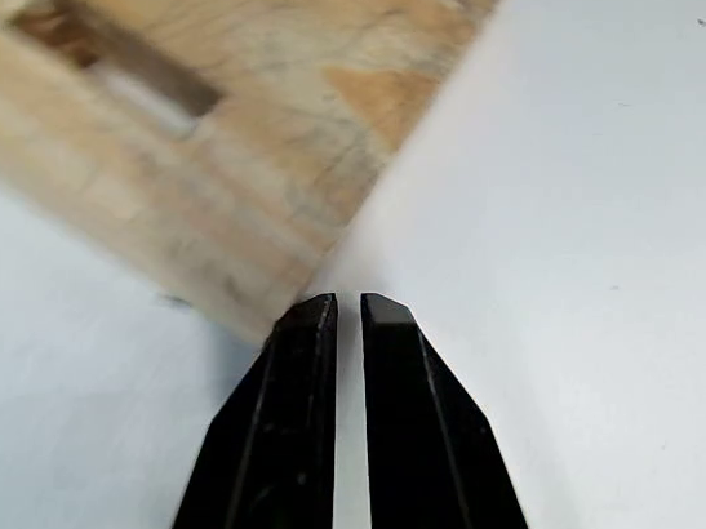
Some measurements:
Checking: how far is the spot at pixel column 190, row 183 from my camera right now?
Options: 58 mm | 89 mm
89 mm
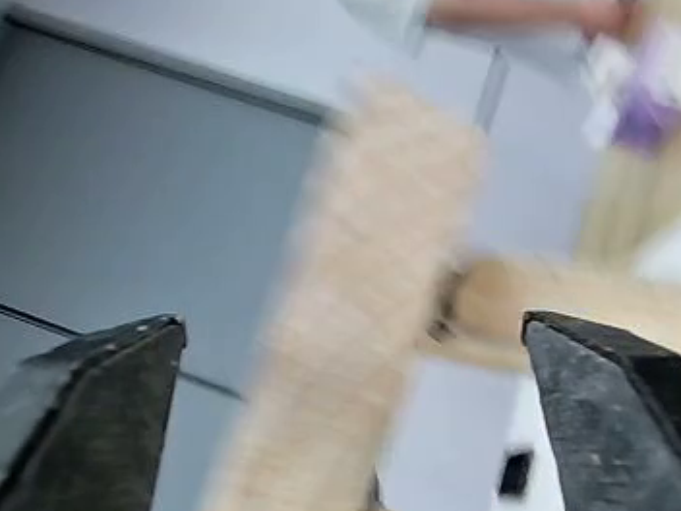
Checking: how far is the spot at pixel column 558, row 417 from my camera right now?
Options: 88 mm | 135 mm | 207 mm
88 mm
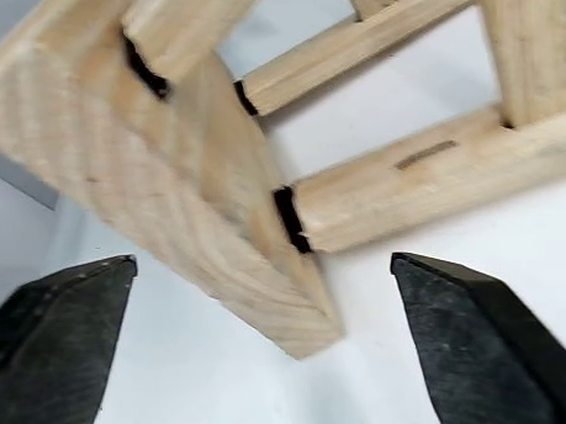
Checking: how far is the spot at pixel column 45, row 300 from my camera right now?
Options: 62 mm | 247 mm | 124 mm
62 mm
